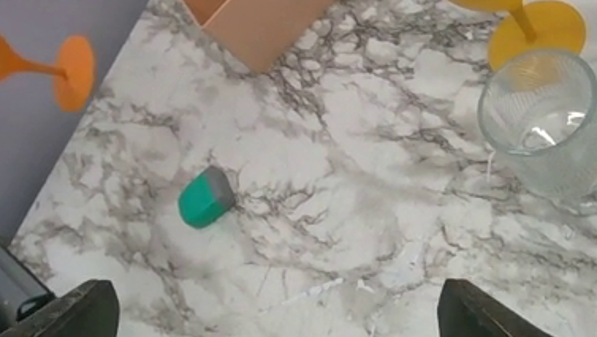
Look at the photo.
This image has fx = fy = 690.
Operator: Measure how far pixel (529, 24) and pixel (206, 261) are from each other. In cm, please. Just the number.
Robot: 34.7
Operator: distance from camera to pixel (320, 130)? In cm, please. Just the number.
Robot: 62.5
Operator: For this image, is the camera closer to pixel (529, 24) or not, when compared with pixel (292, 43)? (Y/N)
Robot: Y.
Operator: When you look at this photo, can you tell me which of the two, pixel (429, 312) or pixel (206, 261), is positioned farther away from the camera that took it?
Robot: pixel (206, 261)
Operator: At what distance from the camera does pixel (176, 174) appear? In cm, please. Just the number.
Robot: 71.6
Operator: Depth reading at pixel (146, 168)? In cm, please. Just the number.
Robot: 74.9
